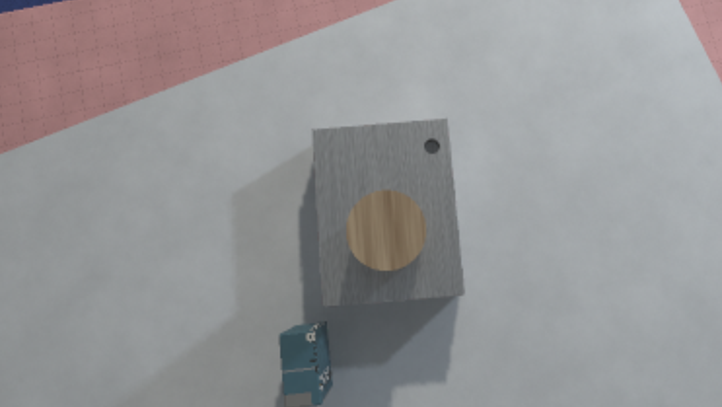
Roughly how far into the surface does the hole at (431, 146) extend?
11mm.
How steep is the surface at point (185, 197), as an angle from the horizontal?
0 degrees.
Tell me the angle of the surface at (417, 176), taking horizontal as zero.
0 degrees.
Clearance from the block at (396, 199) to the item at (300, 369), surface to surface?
13mm.
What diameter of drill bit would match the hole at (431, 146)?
11mm.
